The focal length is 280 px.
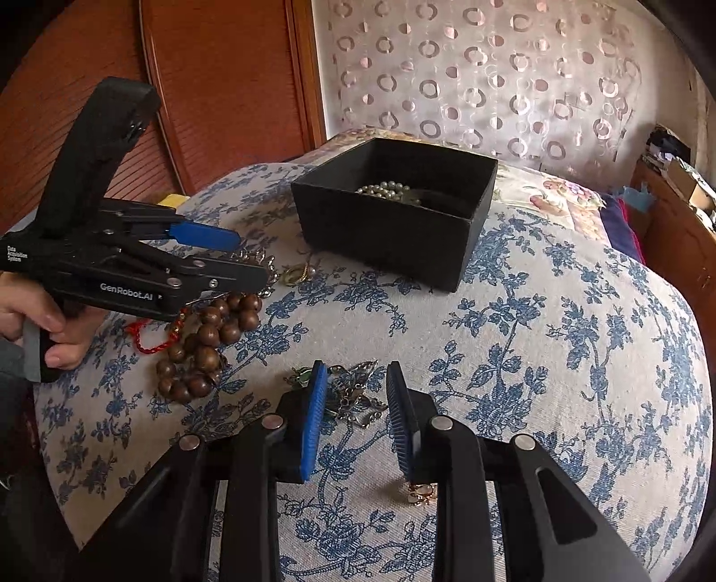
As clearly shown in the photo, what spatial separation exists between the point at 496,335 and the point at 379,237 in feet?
0.310

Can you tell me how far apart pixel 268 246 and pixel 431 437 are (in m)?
0.201

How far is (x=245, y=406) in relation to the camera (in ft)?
0.434

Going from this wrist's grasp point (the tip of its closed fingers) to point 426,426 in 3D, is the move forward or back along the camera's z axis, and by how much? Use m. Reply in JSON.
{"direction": "back", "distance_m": 0.055}

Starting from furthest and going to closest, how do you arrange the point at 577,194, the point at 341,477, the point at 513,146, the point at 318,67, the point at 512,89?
the point at 318,67 → the point at 513,146 → the point at 512,89 → the point at 577,194 → the point at 341,477

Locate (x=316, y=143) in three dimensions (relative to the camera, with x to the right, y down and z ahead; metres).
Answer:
(-0.211, -0.842, 1.284)

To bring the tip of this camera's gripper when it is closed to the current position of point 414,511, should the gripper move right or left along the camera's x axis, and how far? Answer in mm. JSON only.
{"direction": "right", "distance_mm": 24}

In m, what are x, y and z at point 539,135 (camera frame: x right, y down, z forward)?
(1.234, -1.119, 1.297)

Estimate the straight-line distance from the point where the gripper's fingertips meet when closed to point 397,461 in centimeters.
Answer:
4.4

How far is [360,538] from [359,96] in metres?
2.330

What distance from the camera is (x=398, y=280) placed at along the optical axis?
0.605ft

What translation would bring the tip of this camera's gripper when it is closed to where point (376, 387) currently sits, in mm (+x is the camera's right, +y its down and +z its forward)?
(9, 7, 7)

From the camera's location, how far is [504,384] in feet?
0.418

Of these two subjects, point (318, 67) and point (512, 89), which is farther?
point (318, 67)

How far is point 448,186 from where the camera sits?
23.0 centimetres

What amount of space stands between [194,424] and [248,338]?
64 mm

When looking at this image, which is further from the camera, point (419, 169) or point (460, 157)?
point (419, 169)

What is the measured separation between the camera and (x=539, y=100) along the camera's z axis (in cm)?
111.9

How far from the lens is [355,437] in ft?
0.391

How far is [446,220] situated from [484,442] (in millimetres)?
109

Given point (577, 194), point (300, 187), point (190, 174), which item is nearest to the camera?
point (300, 187)

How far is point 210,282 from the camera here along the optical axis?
0.438ft

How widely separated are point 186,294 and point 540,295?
215 mm

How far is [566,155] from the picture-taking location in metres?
1.265

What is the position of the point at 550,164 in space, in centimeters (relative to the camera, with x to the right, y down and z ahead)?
(135.3, -96.0, 138.6)

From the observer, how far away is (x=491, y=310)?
161mm

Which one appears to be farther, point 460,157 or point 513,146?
point 513,146
